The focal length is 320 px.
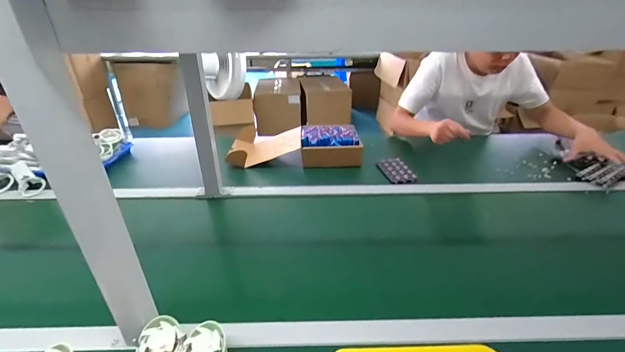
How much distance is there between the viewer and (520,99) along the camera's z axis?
128.3cm

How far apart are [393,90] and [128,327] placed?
2371mm

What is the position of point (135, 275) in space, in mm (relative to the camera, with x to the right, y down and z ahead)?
(-256, 143, 459)

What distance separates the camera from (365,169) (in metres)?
1.03

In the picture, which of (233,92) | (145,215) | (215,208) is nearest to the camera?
(145,215)

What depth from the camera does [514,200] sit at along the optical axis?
1.08m

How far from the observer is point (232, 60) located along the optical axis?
1.41 meters

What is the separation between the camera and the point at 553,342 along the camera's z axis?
524 mm

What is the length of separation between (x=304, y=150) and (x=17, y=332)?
734mm

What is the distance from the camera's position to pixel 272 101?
110.60 inches

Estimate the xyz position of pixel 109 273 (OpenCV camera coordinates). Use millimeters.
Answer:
(-278, 133, 434)

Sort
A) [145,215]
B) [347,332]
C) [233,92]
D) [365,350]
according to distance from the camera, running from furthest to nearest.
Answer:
[233,92] > [145,215] > [347,332] > [365,350]

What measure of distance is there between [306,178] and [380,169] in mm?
236

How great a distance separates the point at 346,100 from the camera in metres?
2.85

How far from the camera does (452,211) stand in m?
1.25

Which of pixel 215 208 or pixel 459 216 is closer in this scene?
pixel 215 208

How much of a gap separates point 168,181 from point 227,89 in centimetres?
59.5

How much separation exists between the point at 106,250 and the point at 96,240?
21 millimetres

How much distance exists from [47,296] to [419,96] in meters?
1.27

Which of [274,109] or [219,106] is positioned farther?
[274,109]

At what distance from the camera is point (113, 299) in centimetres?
44.9

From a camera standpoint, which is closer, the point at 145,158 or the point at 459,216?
the point at 145,158

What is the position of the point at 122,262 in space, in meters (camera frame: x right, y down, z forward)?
(-0.264, 0.119, 0.440)
